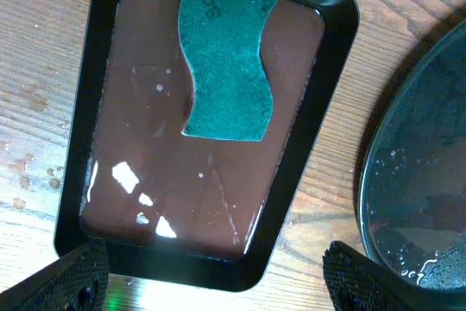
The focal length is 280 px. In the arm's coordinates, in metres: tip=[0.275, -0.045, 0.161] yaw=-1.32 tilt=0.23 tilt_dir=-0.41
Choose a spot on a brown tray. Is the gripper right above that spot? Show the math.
Brown tray: pixel (180, 190)
Spot straight below the gripper: (189, 143)
Error right in the picture ≈ -0.009 m
Error up in the picture ≈ -0.045 m
Picture right, in the arm's axes = (cos(yaw), sin(yaw)) = (cos(-1.32), sin(-1.32)) = (0.248, -0.969)
Picture up, in the arm's axes = (-sin(yaw), cos(yaw)) = (0.969, 0.248)
Move = error right × picture right + error up × picture up = -0.009 × (0.248, -0.969) + (-0.045) × (0.969, 0.248) = (-0.046, -0.002) m
Target = tip + move = (0.275, -0.045) + (-0.046, -0.002) = (0.229, -0.047) m
Length of the move = √((-0.046)² + (-0.002)²) = 0.046 m
Lined up (within 0.02 m)? 0.046 ≥ 0.02, so no
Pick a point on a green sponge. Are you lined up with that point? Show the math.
Green sponge: pixel (228, 78)
Spot straight below the gripper: (189, 143)
Error right in the picture ≈ 0.029 m
Error up in the picture ≈ 0.059 m
Picture right, in the arm's axes = (cos(yaw), sin(yaw)) = (cos(-1.32), sin(-1.32)) = (0.248, -0.969)
Picture up, in the arm's axes = (-sin(yaw), cos(yaw)) = (0.969, 0.248)
Move = error right × picture right + error up × picture up = 0.029 × (0.248, -0.969) + 0.059 × (0.969, 0.248) = (0.064, -0.013) m
Target = tip + move = (0.275, -0.045) + (0.064, -0.013) = (0.339, -0.058) m
Length of the move = √(0.064² + (-0.013)²) = 0.065 m
Lined up (within 0.02 m)? 0.065 ≥ 0.02, so no
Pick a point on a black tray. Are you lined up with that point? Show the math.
Black tray: pixel (292, 173)
Spot straight below the gripper: (189, 143)
Error right in the picture ≈ 0.093 m
Error up in the picture ≈ -0.026 m
Picture right, in the arm's axes = (cos(yaw), sin(yaw)) = (cos(-1.32), sin(-1.32)) = (0.248, -0.969)
Picture up, in the arm's axes = (-sin(yaw), cos(yaw)) = (0.969, 0.248)
Move = error right × picture right + error up × picture up = 0.093 × (0.248, -0.969) + (-0.026) × (0.969, 0.248) = (-0.002, -0.097) m
Target = tip + move = (0.275, -0.045) + (-0.002, -0.097) = (0.273, -0.142) m
Length of the move = √((-0.002)² + (-0.097)²) = 0.097 m
Lined up (within 0.02 m)? 0.097 ≥ 0.02, so no
